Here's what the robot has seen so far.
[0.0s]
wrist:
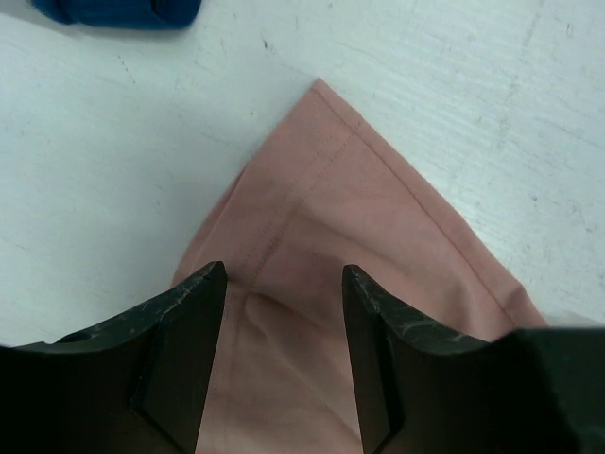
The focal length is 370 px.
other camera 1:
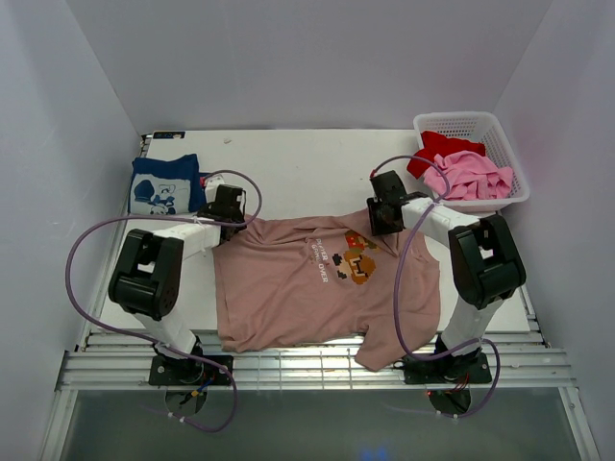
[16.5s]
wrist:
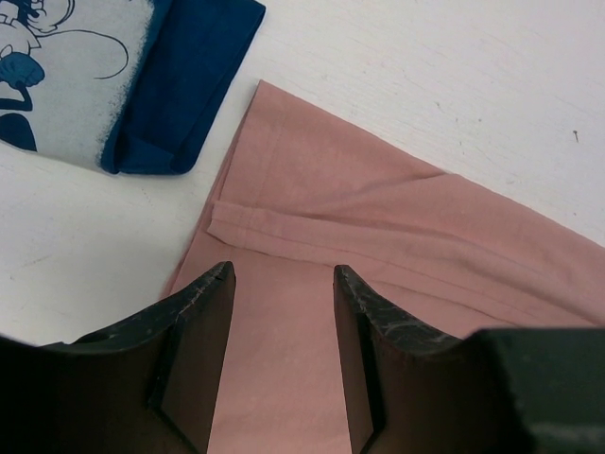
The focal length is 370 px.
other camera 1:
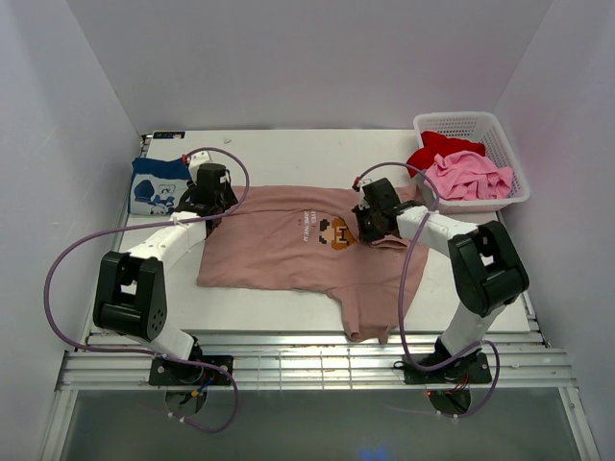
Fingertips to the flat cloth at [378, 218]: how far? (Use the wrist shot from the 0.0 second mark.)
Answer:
approx 0.049 m
